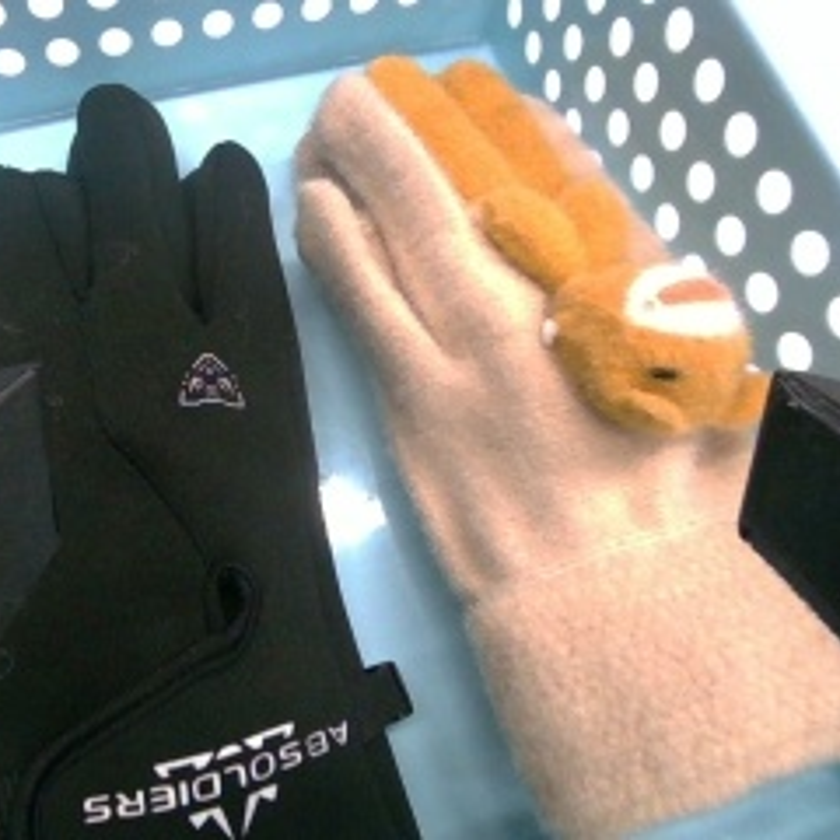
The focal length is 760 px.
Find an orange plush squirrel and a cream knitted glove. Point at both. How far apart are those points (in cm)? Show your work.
Orange plush squirrel: at (645, 327), depth ≈ 14.7 cm
Cream knitted glove: at (677, 687), depth ≈ 14.5 cm
Offset across the image ≈ 6.9 cm
Depth offset = 14.7 - 14.5 = 0.2 cm
Total distance = √(offset across the image² + depth offset²) = √(6.9² + 0.2²) = 6.9 cm
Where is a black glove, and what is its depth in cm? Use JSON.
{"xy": [180, 712], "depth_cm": 13.5}
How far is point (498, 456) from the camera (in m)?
0.16
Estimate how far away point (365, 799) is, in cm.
14.7
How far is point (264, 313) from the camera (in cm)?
18.0
